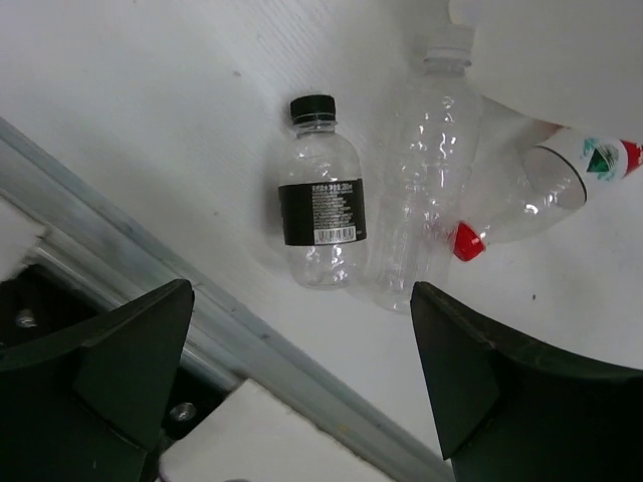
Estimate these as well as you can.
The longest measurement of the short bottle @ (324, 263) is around 13.6 centimeters.
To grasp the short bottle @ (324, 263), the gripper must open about 6.0 centimeters.
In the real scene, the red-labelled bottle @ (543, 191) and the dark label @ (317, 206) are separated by 18.6 centimeters, point to point.
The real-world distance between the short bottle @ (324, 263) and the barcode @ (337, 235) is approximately 2.3 centimeters.
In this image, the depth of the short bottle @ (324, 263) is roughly 27.4 centimeters.
